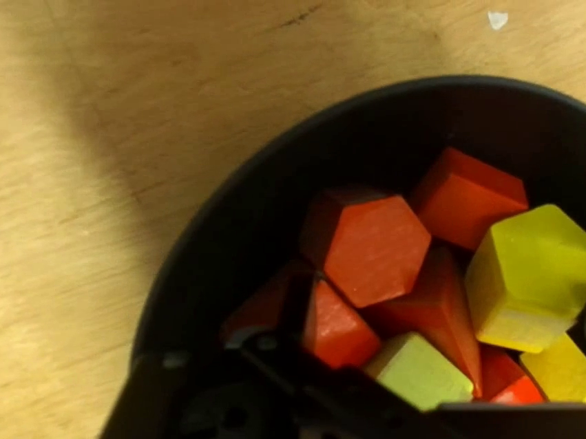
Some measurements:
If the arm reached for the image centre instead of the chunkier yellow block @ (570, 380), which way would it be off from the chunkier yellow block @ (570, 380), left or right? Answer: left
Horizontally in the camera view, the space between the red block @ (469, 195) and the chunkier yellow block @ (570, 380) lies on which side of the red block @ (469, 195), right or left? Answer: right
If the red block @ (469, 195) were pushed to the right in the image, would it end up nearer the photo's centre? Answer: no
Stitching this image onto the left end of a panorama, would the yellow-green block @ (539, 260) sit nearer the stitch line than the far edge? Answer: yes
